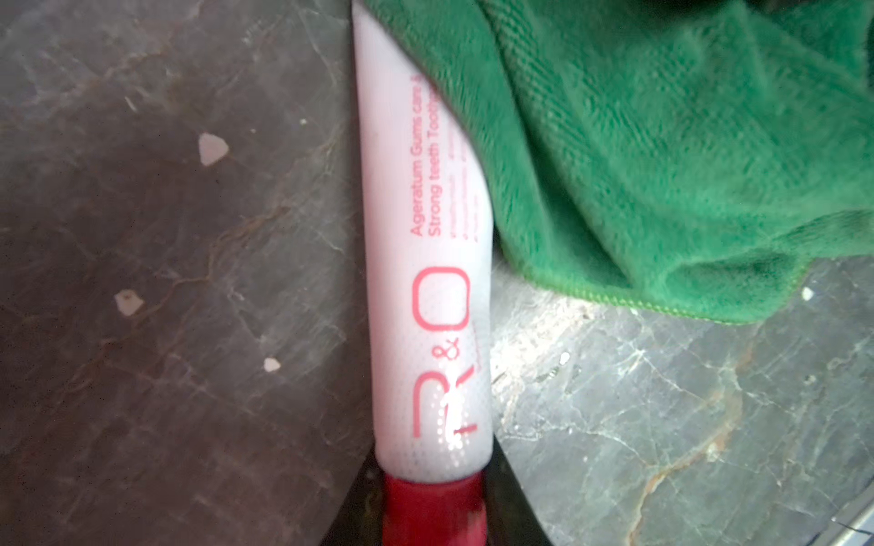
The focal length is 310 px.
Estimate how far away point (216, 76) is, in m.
0.091
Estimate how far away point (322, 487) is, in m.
0.097
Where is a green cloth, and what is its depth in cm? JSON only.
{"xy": [672, 135], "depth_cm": 7.9}
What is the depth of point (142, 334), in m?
0.090
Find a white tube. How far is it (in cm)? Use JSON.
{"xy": [426, 194], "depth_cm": 7.5}
